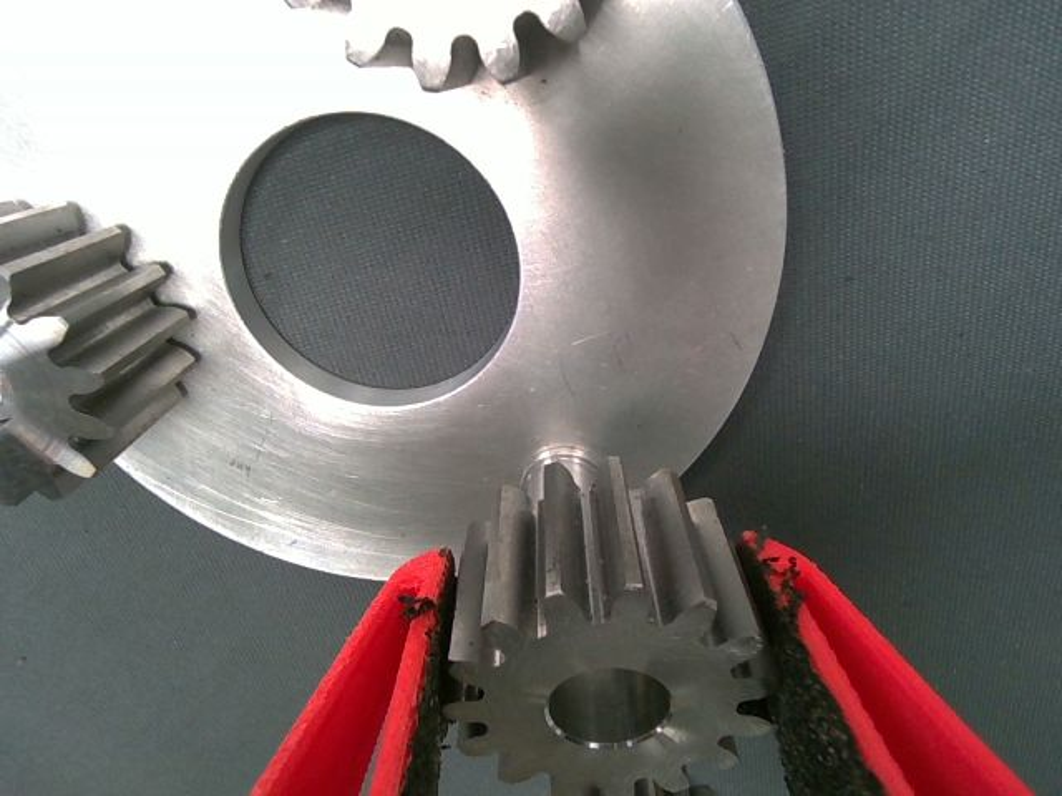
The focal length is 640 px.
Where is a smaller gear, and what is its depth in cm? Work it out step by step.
Location: (606, 655)
Endpoints: (455, 620), (755, 620)
Span in the image = 755 − 455 = 300 px
Physical span ≈ 3.6 cm
Depth = focal length × physical span / span in the image = 640 × 3.6 / 300 = 7.7 cm
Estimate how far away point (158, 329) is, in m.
0.102
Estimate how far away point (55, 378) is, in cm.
8.7
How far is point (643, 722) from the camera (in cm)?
8.3
